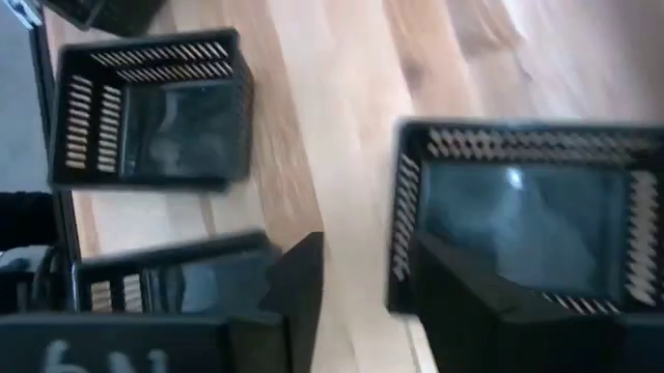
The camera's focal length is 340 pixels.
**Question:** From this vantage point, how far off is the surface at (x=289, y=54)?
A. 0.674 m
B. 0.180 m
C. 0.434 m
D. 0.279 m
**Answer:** D

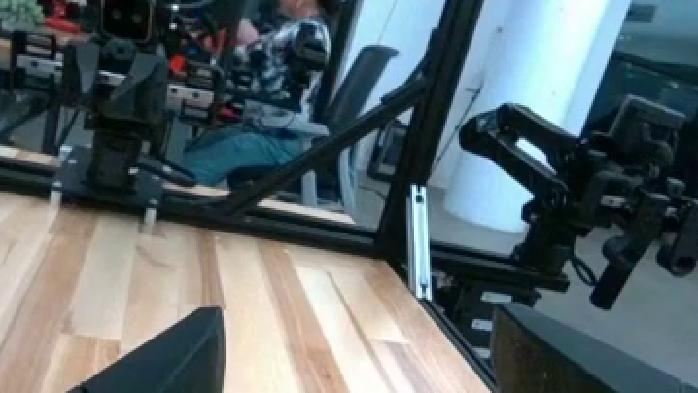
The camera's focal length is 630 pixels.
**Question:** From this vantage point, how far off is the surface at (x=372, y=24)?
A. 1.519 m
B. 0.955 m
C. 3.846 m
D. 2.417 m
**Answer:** C

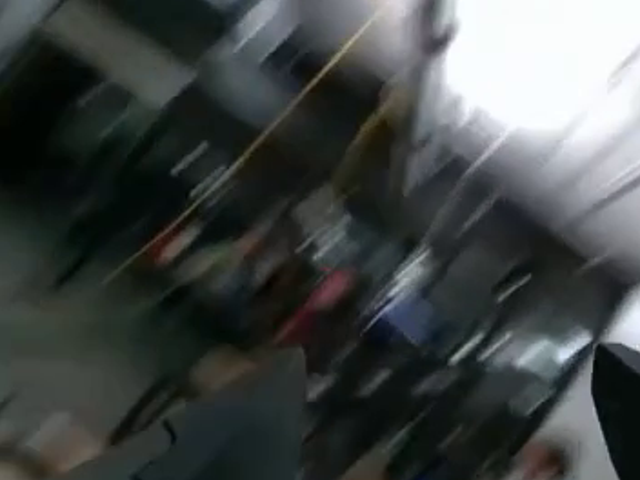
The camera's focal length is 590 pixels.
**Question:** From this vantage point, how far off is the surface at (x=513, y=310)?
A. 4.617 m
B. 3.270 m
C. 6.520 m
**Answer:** B

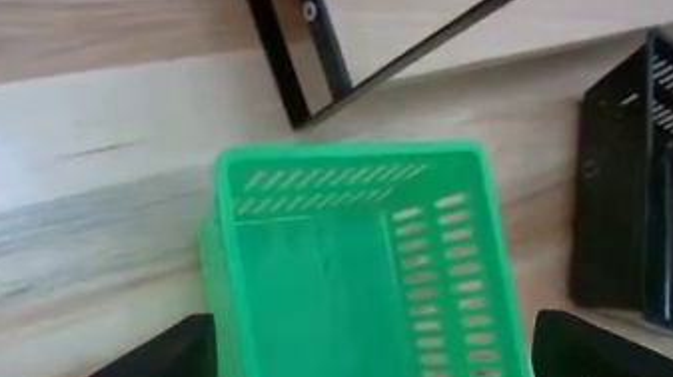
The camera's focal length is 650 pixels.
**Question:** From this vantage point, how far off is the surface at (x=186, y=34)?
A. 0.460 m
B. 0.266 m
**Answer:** B

